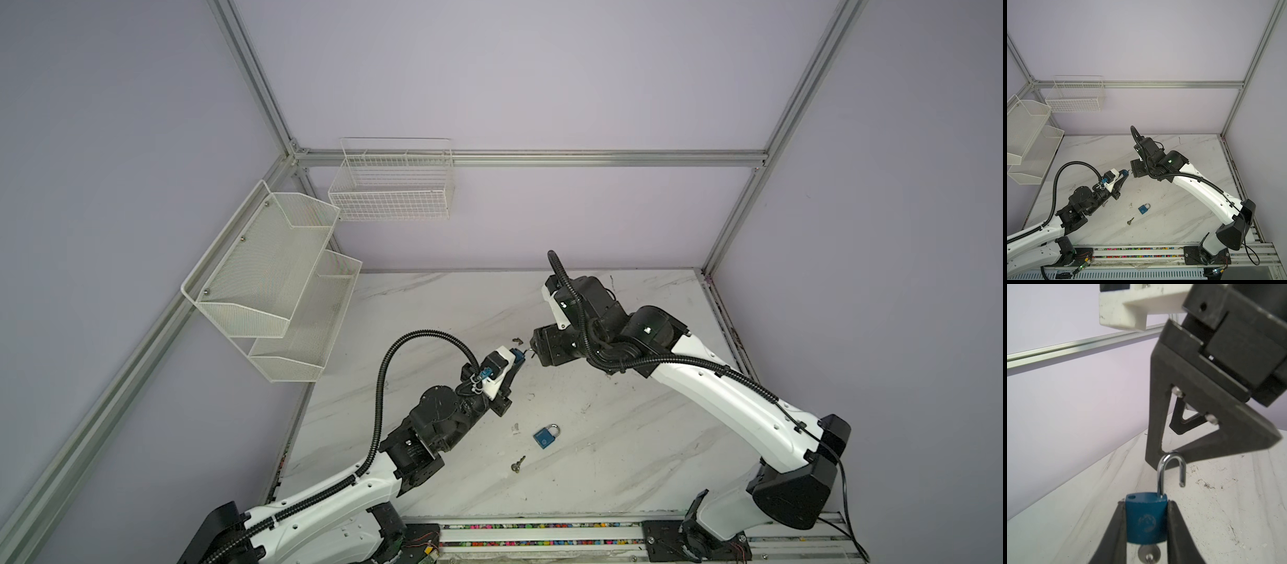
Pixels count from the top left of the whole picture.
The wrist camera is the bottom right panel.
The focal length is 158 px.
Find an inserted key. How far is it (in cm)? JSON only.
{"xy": [1149, 554], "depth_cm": 8.5}
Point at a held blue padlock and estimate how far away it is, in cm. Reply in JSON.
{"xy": [1145, 523], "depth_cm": 8.5}
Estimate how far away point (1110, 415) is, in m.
0.641
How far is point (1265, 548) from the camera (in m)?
0.284
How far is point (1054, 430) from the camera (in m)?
0.523
